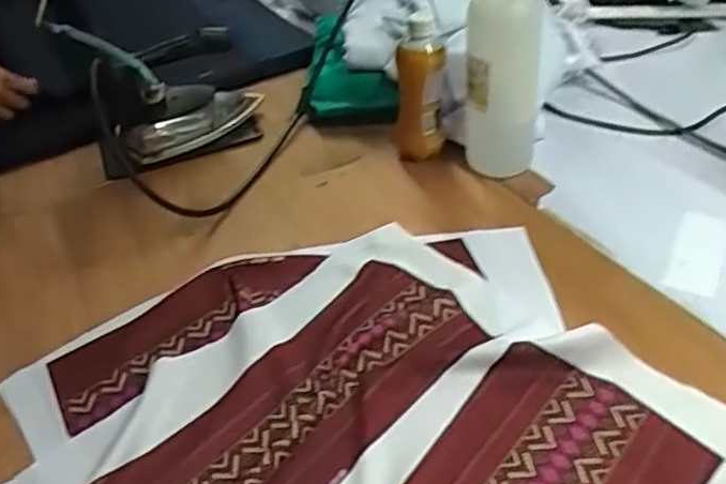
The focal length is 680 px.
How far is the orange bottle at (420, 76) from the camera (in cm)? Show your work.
Edge pixels: (419, 10), (419, 161)
True size ≈ 18.5 cm
Apparent size = 161 - 10 = 151 px
Distance = focal length * true size / apparent size = 680 * 18.5 / 151 = 83.3 cm
